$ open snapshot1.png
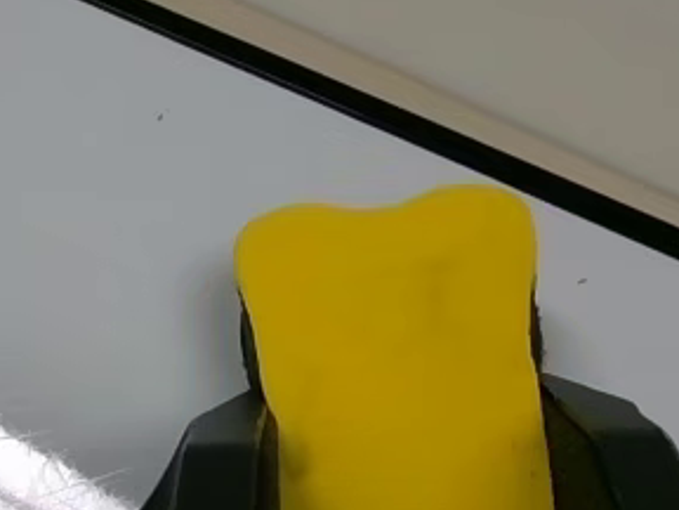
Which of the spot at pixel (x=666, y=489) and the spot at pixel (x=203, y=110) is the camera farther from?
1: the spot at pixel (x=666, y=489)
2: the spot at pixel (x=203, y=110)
2
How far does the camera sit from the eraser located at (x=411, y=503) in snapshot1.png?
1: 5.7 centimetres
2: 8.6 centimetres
2
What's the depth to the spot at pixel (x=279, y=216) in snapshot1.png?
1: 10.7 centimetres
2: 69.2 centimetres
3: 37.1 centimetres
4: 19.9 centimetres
1
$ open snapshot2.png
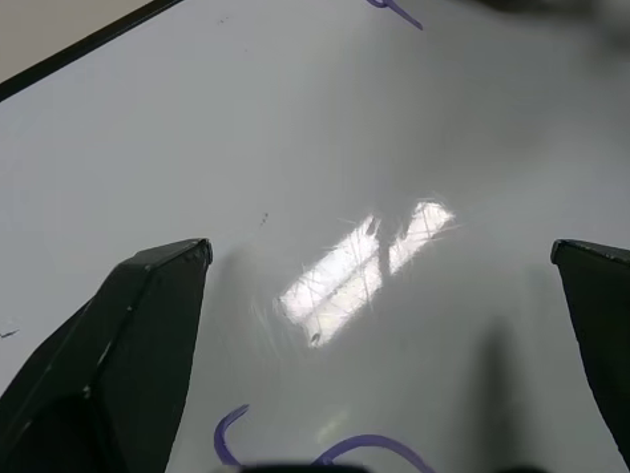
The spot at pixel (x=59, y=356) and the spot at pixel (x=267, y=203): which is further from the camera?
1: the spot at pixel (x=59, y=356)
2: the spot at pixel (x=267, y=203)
2
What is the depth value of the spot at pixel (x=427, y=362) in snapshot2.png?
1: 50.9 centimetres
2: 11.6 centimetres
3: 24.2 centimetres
2
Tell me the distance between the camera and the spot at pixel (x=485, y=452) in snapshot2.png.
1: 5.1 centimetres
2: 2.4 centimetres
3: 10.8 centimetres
3
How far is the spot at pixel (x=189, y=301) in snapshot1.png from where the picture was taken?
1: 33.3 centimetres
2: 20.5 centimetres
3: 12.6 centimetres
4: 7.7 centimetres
3
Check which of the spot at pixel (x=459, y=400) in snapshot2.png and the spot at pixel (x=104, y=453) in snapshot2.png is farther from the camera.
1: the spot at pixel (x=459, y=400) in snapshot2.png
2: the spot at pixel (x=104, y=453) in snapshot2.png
1
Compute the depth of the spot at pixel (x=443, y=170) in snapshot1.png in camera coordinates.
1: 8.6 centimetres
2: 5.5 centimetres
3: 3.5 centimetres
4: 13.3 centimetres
4
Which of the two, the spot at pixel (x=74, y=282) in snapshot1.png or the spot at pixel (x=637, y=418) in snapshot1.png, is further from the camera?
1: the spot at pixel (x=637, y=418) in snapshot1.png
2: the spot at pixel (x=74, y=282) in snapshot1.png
2
